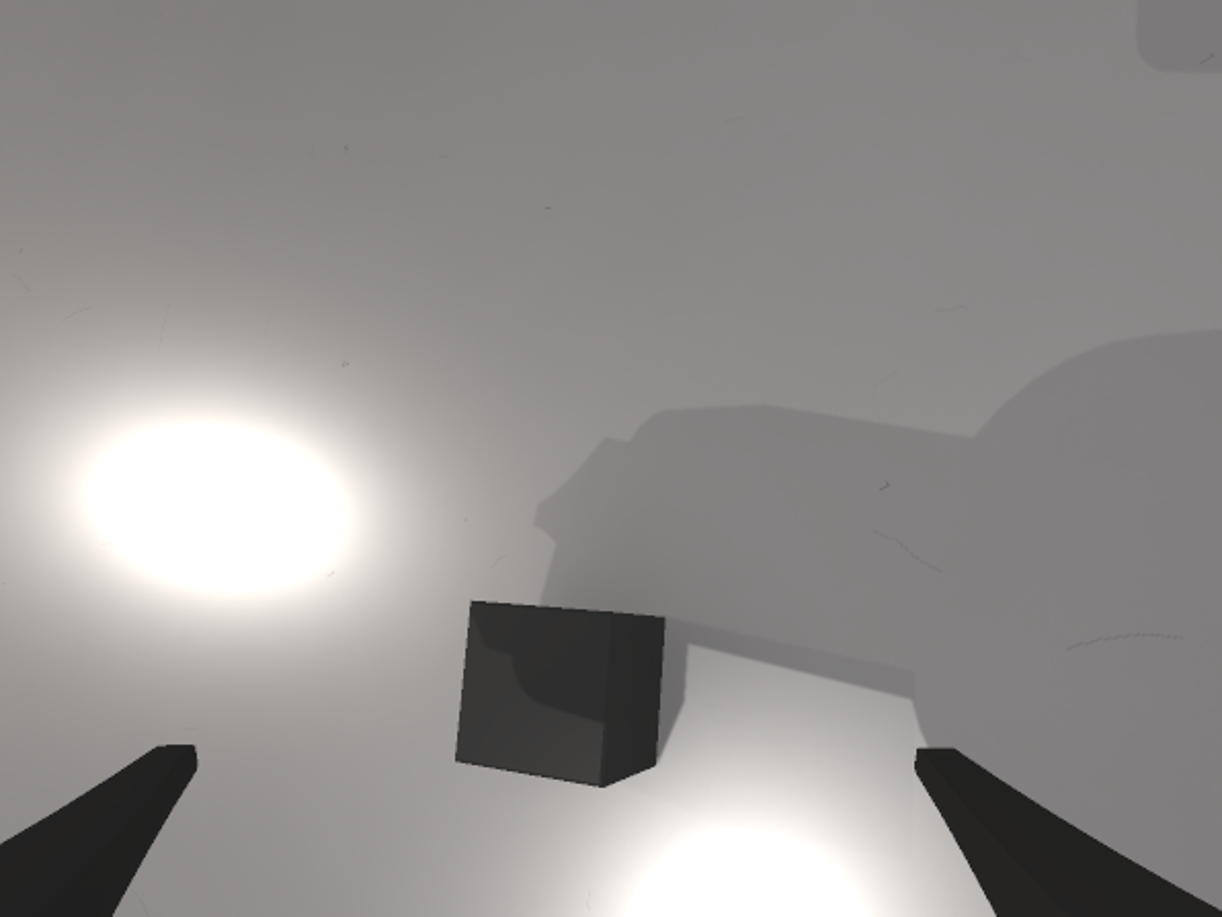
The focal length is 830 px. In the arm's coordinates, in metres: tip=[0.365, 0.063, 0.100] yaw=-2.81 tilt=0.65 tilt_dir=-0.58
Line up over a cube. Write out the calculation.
Cube: pixel (560, 692)
Where the gripper would land, going straight down: (689, 718)
Gap right in the image ≈ -0.017 m
Gap up in the image ≈ 0.007 m
Image right, in the arm's axes = (cos(yaw), sin(yaw)) = (cos(-2.81), sin(-2.81)) = (-0.946, -0.326)
Image up, in the arm's axes = (-sin(yaw), cos(yaw)) = (0.326, -0.946)
Move = gap right * image right + gap up * image up = -0.017 * (-0.946, -0.326) + 0.007 * (0.326, -0.946) = (0.018, -0.001) m
Goal = tip + move = (0.365, 0.063) + (0.018, -0.001) = (0.383, 0.062) m
Length of the move = sqrt(0.018^2 + (-0.001)^2) = 0.018 m
Lined up before the move (within 0.02 m)? 0.018 < 0.02, so yes
